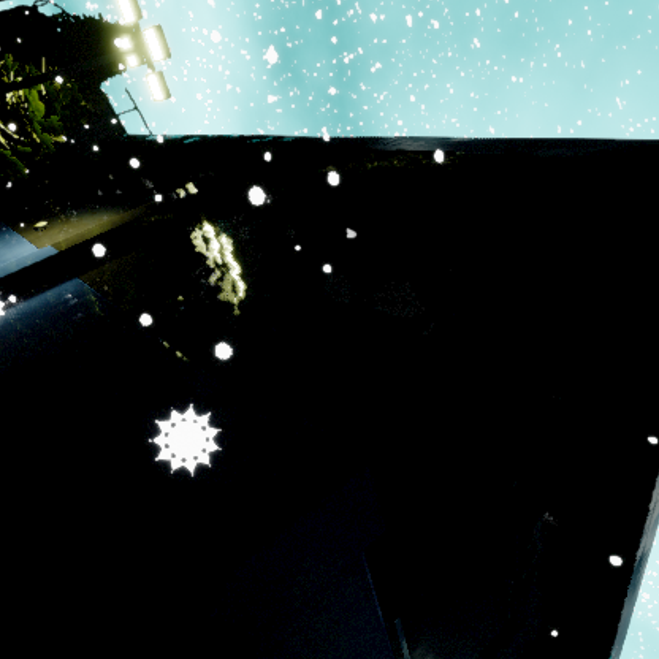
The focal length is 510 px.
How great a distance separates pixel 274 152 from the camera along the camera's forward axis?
1216cm

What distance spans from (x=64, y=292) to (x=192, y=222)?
3.54m

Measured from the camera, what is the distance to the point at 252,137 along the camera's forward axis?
13.7 m

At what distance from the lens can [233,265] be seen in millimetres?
9701

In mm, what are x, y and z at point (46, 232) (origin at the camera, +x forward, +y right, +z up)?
(15390, -8497, 2851)

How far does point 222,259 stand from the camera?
398 inches

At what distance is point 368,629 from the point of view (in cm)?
584

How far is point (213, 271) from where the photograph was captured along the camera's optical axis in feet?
31.7

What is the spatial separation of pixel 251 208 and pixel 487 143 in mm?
5983

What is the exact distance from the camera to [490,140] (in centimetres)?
852

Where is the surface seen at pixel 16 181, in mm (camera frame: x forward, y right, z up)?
(22007, -13290, 6157)

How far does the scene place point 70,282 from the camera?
10991 millimetres

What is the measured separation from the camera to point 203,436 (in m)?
1.42

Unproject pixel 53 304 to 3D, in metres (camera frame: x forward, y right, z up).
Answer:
(10.09, -5.55, 0.46)
